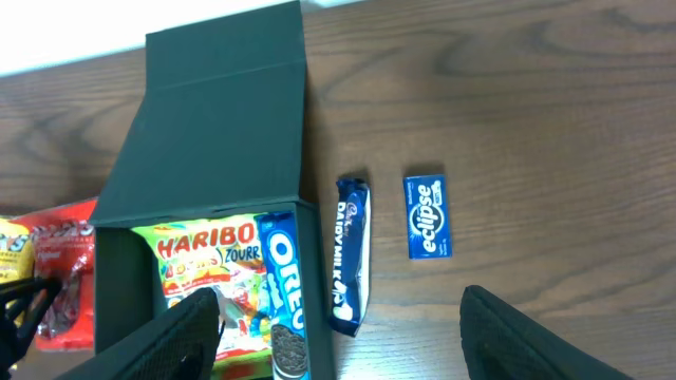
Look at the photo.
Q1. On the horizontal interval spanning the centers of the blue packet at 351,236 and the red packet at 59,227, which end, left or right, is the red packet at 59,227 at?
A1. left

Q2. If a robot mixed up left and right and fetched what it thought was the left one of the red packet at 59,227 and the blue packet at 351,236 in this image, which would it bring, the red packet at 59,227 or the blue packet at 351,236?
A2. the blue packet

